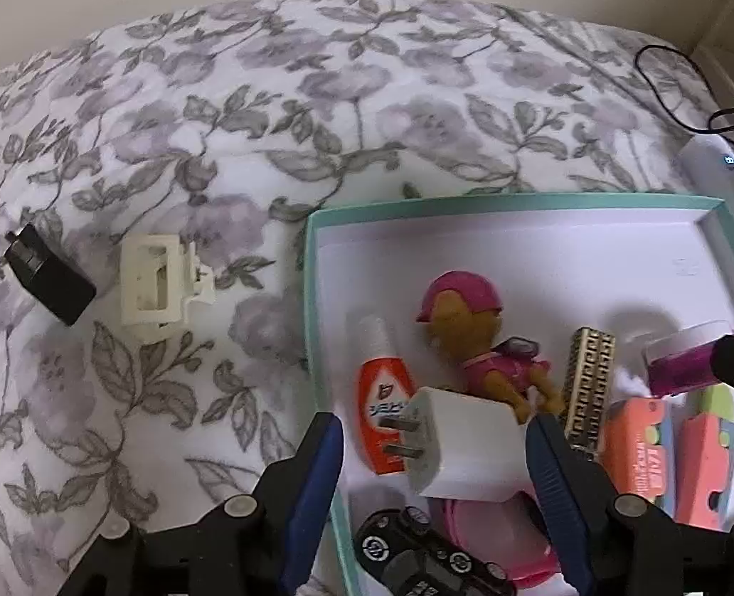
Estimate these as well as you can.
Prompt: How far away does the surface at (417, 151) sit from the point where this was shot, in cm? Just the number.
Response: 27.3

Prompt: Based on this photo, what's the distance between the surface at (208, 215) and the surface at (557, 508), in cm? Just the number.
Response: 24.2

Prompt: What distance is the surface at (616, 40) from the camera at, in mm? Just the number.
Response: 366

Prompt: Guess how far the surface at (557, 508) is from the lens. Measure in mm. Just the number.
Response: 82

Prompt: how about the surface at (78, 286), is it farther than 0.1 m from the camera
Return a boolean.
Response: True

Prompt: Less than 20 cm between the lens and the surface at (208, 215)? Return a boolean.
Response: False

